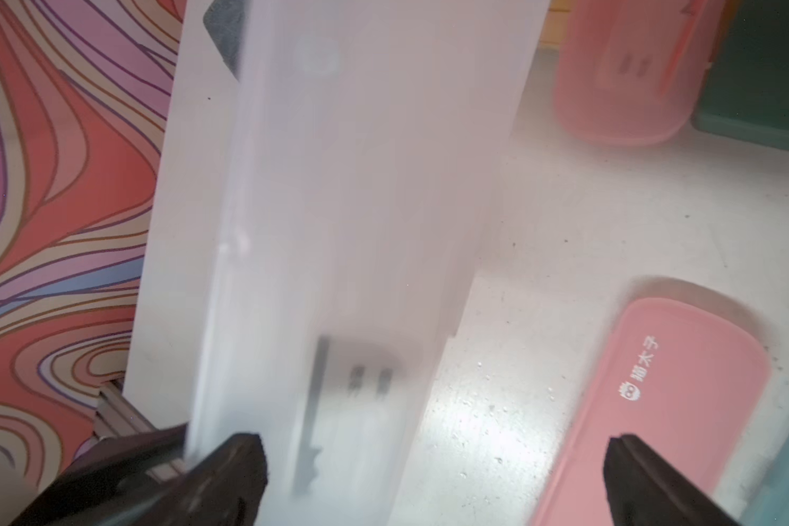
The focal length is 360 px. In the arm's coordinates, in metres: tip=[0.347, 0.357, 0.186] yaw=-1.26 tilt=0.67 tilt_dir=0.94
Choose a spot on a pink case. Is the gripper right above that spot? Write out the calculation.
Pink case: pixel (682, 373)
Spot straight below the gripper: (546, 345)
Error right in the image ~ 0.078 m
Error up in the image ~ -0.006 m
Image right, in the arm's axes = (cos(yaw), sin(yaw)) = (cos(-1.26), sin(-1.26)) = (0.306, -0.952)
Image up, in the arm's axes = (-sin(yaw), cos(yaw)) = (0.952, 0.306)
Move = error right * image right + error up * image up = 0.078 * (0.306, -0.952) + (-0.006) * (0.952, 0.306) = (0.018, -0.076) m
Target = tip + move = (0.347, 0.357) + (0.018, -0.076) = (0.365, 0.281) m
Distance to move = sqrt(0.018**2 + (-0.076)**2) = 0.078 m
Lined up (within 0.02 m)? 0.078 >= 0.02, so no
